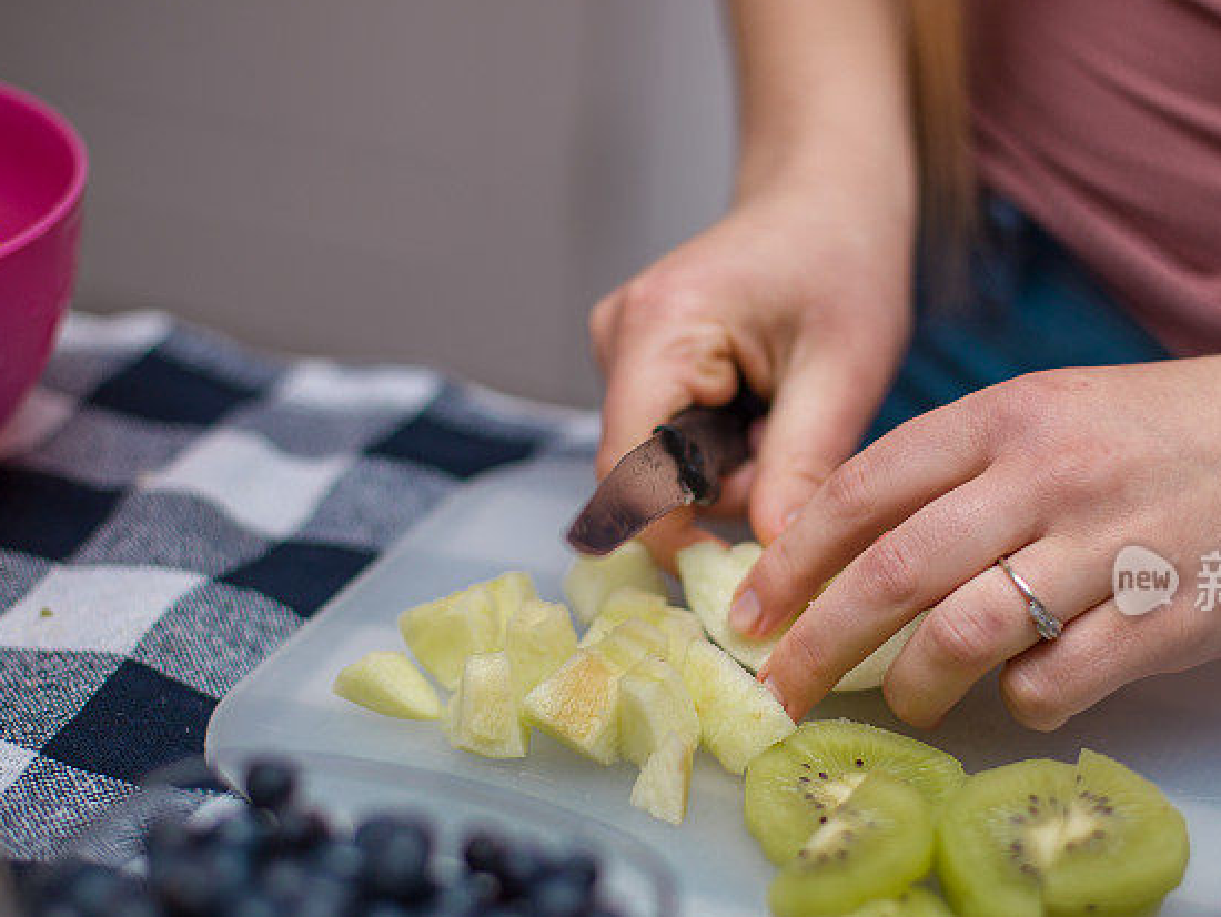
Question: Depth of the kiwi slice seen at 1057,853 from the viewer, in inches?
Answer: 17.8 in

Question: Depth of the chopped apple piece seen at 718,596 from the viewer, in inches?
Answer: 21.1 in

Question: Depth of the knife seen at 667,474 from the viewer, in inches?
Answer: 21.1 in

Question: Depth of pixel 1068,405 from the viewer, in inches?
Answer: 19.3 in

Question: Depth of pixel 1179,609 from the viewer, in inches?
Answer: 19.2 in

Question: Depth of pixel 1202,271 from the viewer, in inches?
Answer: 23.8 in

